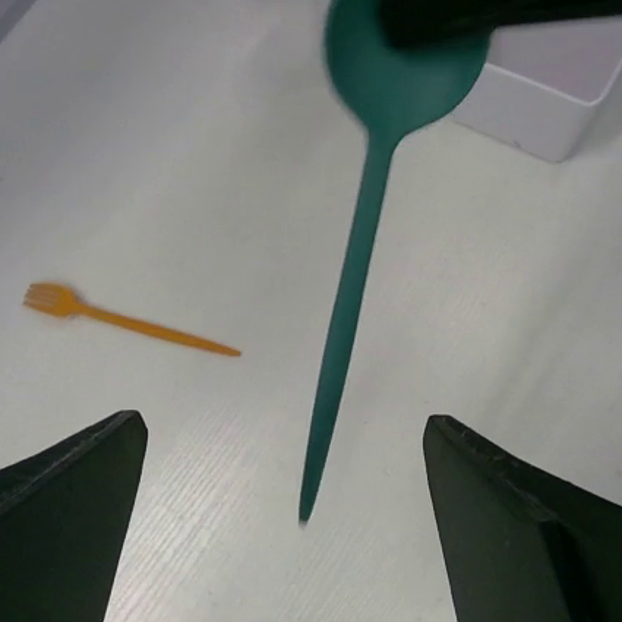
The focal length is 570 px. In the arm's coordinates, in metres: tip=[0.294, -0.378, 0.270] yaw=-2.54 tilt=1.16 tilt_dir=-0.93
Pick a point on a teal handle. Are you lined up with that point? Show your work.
Teal handle: at (363, 245)
Going straight down, the gripper lands at: (328, 483)
Offset right in the image ≈ 0.022 m
Offset up in the image ≈ 0.048 m
Image right, in the arm's axes = (cos(yaw), sin(yaw)) = (cos(-2.54), sin(-2.54)) = (-0.824, -0.566)
Image up, in the arm's axes = (-sin(yaw), cos(yaw)) = (0.566, -0.824)
Move = offset right × image right + offset up × image up = 0.022 × (-0.824, -0.566) + 0.048 × (0.566, -0.824) = (0.009, -0.052) m
New position = tip + move = (0.294, -0.378) + (0.009, -0.052) = (0.303, -0.430) m
Distance to move = √(0.009² + (-0.052)²) = 0.053 m
Lined up (within 0.02 m)? 0.053 ≥ 0.02, so no
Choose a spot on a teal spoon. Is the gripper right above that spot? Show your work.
Teal spoon: at (395, 91)
Going straight down, the gripper lands at: (328, 483)
Offset right in the image ≈ 0.031 m
Offset up in the image ≈ 0.081 m
Image right, in the arm's axes = (cos(yaw), sin(yaw)) = (cos(-2.54), sin(-2.54)) = (-0.824, -0.566)
Image up, in the arm's axes = (-sin(yaw), cos(yaw)) = (0.566, -0.824)
Move = offset right × image right + offset up × image up = 0.031 × (-0.824, -0.566) + 0.081 × (0.566, -0.824) = (0.020, -0.084) m
New position = tip + move = (0.294, -0.378) + (0.020, -0.084) = (0.314, -0.462) m
Distance to move = √(0.020² + (-0.084)²) = 0.086 m
Lined up (within 0.02 m)? 0.086 ≥ 0.02, so no
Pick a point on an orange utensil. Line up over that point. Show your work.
Orange utensil: at (51, 299)
Going straight down, the gripper lands at: (328, 483)
Offset right in the image ≈ -0.205 m
Offset up in the image ≈ 0.135 m
Image right, in the arm's axes = (cos(yaw), sin(yaw)) = (cos(-2.54), sin(-2.54)) = (-0.824, -0.566)
Image up, in the arm's axes = (-sin(yaw), cos(yaw)) = (0.566, -0.824)
Move = offset right × image right + offset up × image up = -0.205 × (-0.824, -0.566) + 0.135 × (0.566, -0.824) = (0.245, 0.005) m
New position = tip + move = (0.294, -0.378) + (0.245, 0.005) = (0.539, -0.373) m
Distance to move = √(0.245² + 0.005²) = 0.245 m
Lined up to begin with (within 0.02 m)? 0.245 ≥ 0.02, so no
